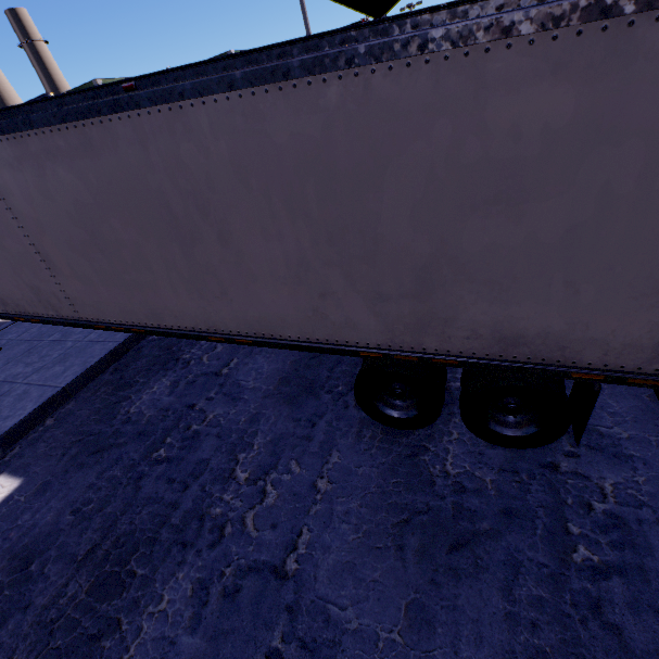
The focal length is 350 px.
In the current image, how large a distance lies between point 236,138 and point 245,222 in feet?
2.41

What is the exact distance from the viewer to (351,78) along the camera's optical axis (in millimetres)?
2440

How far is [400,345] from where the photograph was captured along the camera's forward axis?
3676 millimetres

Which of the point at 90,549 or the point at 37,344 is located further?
the point at 37,344

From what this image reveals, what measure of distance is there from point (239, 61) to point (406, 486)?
4.29m

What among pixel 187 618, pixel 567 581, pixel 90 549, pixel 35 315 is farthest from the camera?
pixel 35 315

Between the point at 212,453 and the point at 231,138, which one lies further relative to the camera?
the point at 212,453

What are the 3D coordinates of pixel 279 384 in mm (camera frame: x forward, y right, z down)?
(5673, -807, 898)

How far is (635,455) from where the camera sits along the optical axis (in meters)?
3.70

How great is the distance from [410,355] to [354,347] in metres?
0.63

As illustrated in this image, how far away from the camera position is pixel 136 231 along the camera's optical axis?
3995 millimetres

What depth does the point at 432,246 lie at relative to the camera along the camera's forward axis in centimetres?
294

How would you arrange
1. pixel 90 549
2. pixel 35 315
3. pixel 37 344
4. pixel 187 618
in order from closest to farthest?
pixel 187 618 → pixel 90 549 → pixel 35 315 → pixel 37 344

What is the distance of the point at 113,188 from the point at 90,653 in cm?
444

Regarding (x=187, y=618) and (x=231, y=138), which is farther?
(x=187, y=618)

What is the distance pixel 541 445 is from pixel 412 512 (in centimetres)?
163

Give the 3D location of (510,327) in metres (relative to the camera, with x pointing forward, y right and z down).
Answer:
(3.13, 1.65, -0.02)

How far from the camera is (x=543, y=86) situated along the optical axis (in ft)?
6.97

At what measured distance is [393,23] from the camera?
7.28 ft

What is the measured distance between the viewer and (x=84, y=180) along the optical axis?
3812 millimetres

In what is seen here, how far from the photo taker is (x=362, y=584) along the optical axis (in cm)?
320

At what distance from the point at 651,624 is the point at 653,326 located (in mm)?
2287

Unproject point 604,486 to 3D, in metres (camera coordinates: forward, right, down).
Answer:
(3.50, 2.80, 1.60)
